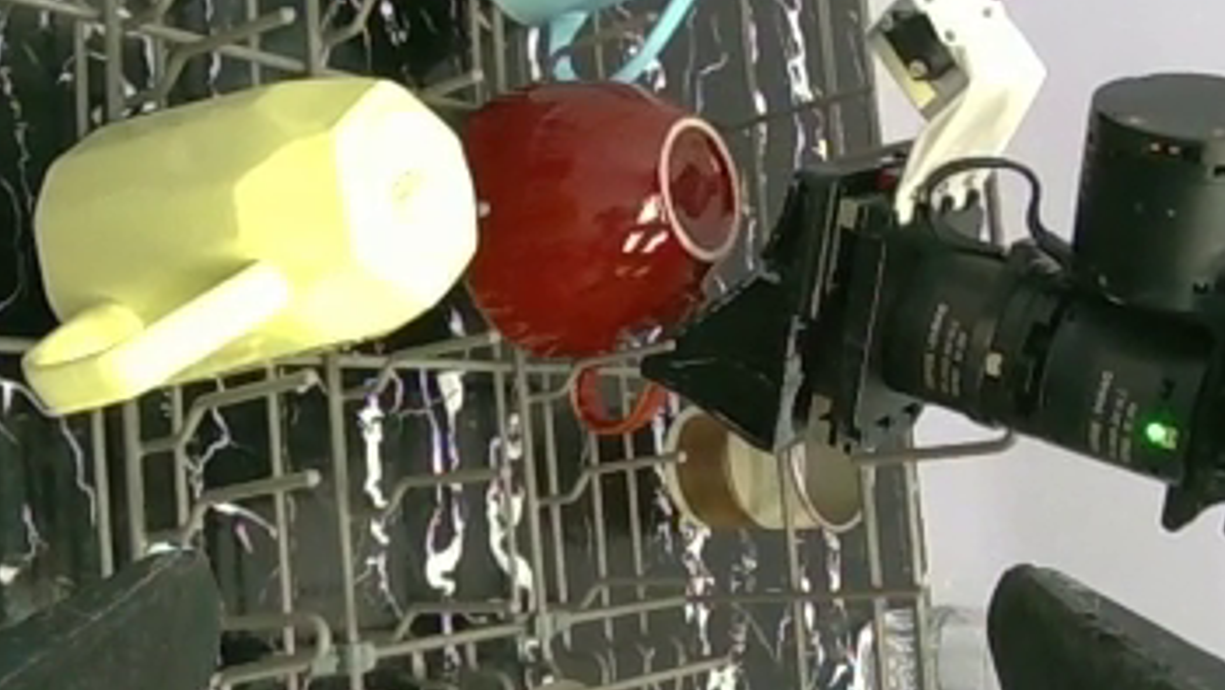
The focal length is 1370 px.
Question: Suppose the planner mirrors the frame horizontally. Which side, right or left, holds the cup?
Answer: right

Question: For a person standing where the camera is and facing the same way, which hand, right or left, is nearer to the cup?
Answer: left

